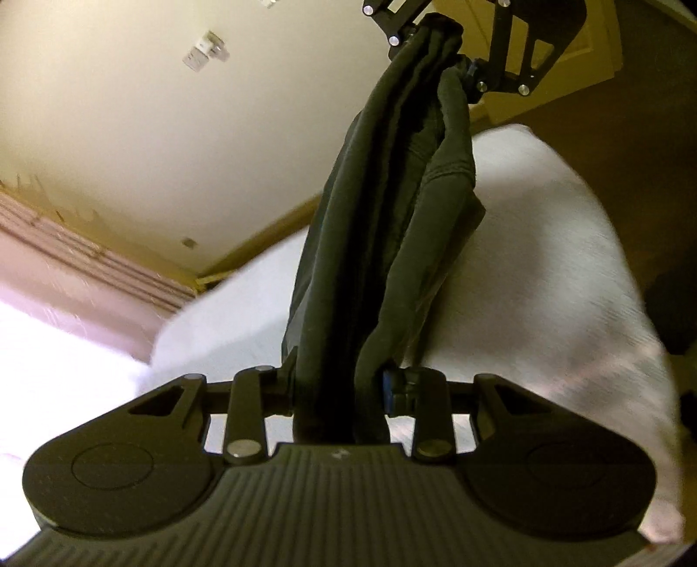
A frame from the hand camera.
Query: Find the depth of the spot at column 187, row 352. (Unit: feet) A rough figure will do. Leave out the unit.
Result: 3
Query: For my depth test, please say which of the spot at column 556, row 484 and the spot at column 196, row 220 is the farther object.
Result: spot at column 196, row 220
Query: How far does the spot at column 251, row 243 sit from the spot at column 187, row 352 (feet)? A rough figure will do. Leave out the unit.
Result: 4
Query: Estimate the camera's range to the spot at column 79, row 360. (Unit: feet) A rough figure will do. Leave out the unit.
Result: 4
